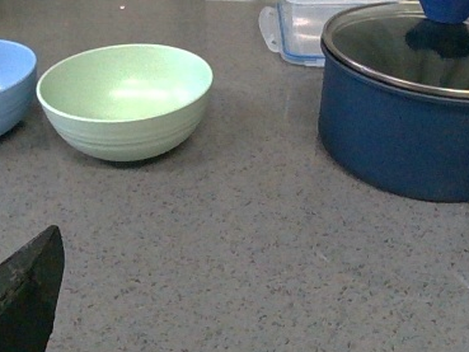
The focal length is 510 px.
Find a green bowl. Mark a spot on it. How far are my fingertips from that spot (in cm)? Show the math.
Where the fingertips would meet: pixel (260, 240), depth ≈ 10.0 cm
Green bowl: pixel (122, 102), depth ≈ 44.2 cm
Ahead = object depth - fingertip depth = 44.2 - 10.0 = 34.2 cm
Right of the fingertips ≈ -9.3 cm
Down from the fingertips ≈ -4.4 cm
Straight-line distance = sqrt(ahead^2 + right^2 + down^2) = sqrt(34.2^2 + (-9.3)^2 + (-4.4)^2) = 35.7 cm
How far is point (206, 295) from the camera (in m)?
0.28
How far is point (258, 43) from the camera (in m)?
0.60
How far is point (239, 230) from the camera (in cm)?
32.4
